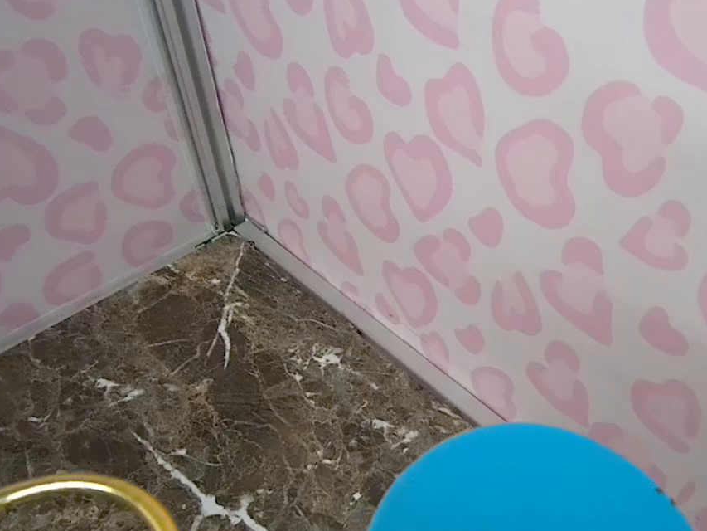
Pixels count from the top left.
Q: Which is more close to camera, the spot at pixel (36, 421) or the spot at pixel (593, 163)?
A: The spot at pixel (593, 163).
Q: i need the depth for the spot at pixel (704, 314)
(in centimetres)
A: ~30.9 cm.
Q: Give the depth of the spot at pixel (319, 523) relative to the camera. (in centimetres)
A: ~46.0 cm.
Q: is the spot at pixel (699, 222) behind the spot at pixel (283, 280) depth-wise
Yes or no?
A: No.
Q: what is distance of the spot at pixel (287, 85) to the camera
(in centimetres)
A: ~55.9 cm.
